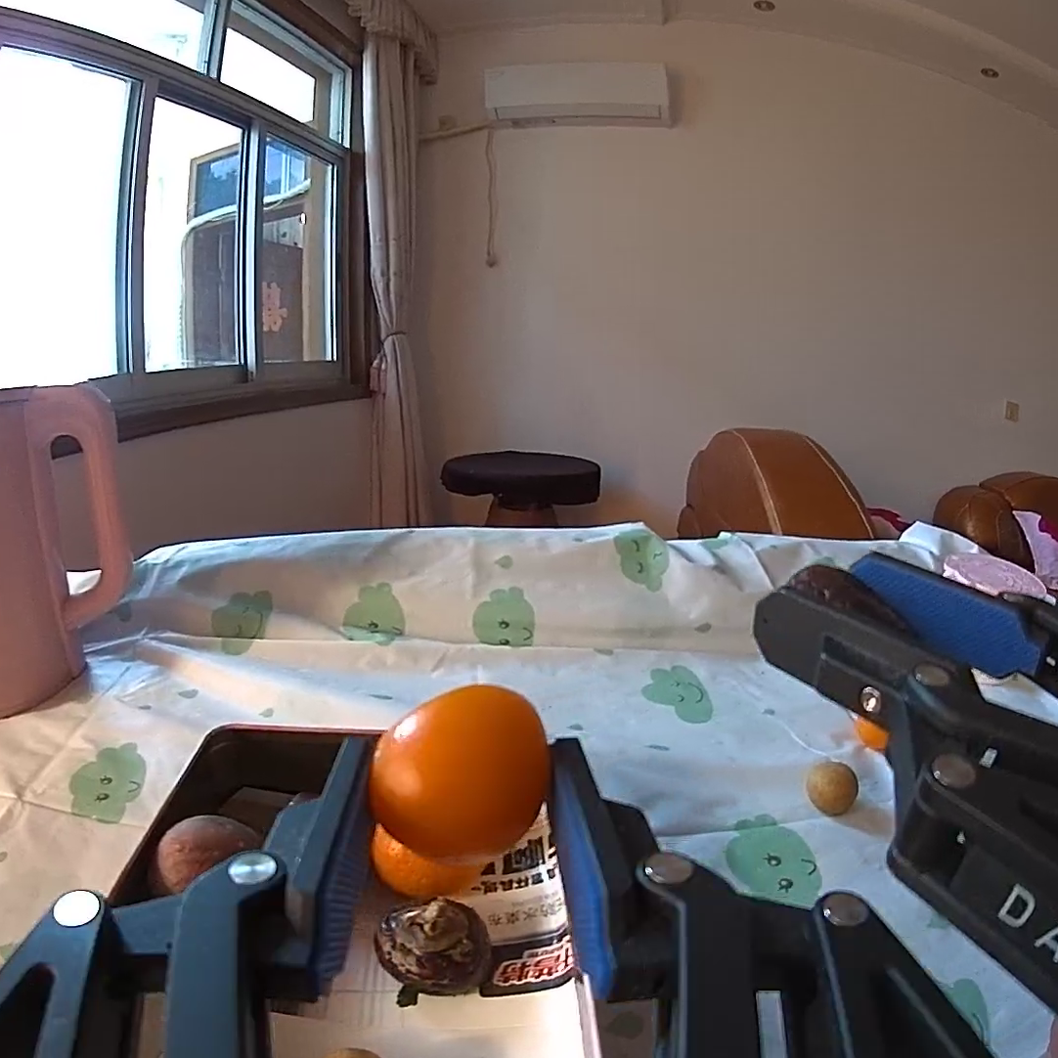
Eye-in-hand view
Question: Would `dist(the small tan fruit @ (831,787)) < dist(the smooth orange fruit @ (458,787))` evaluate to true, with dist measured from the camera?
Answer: No.

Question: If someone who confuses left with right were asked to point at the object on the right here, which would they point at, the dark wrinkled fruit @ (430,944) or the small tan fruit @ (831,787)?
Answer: The dark wrinkled fruit.

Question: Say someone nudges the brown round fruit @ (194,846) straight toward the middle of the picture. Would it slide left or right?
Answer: Right.

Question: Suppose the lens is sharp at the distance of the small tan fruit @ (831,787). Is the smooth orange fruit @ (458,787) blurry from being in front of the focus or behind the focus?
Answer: In front of the focus.

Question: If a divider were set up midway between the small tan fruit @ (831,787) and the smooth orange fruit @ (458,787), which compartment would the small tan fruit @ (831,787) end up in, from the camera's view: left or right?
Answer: Right.

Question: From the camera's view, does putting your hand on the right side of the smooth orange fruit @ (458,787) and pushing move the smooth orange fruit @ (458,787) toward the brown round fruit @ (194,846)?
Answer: Yes.

